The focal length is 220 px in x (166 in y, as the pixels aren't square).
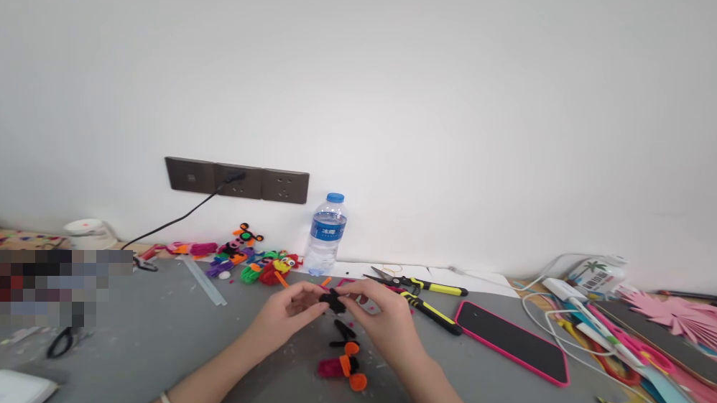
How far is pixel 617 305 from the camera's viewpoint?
1.769ft

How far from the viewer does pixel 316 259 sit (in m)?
0.446

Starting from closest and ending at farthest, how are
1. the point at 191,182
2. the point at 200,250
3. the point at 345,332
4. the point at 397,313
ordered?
the point at 397,313 → the point at 345,332 → the point at 191,182 → the point at 200,250

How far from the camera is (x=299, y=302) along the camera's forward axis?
0.344 meters

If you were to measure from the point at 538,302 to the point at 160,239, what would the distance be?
0.848 m

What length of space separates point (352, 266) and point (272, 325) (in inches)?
9.69

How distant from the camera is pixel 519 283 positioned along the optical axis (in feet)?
1.837

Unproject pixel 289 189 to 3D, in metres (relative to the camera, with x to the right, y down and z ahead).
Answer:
(-0.132, -0.029, 0.409)

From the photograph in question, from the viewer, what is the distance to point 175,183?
0.389m

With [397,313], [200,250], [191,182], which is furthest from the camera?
[200,250]

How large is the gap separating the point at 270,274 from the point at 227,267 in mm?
91

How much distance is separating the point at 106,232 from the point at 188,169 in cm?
30.1

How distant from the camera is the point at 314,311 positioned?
29.9 centimetres

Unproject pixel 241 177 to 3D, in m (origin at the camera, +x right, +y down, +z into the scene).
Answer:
(-0.214, -0.059, 0.387)

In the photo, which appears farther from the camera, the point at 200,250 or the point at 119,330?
the point at 200,250

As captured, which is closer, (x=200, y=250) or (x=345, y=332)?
(x=345, y=332)

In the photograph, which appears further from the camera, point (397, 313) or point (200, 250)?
point (200, 250)

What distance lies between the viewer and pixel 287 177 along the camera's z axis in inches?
15.56

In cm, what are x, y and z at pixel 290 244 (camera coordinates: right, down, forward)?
(-15.4, 12.7, 49.7)

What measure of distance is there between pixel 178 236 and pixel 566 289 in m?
0.876

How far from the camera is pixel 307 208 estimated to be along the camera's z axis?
0.449m

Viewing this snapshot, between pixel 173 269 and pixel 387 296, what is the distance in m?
0.416

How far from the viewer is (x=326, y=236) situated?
40.4cm
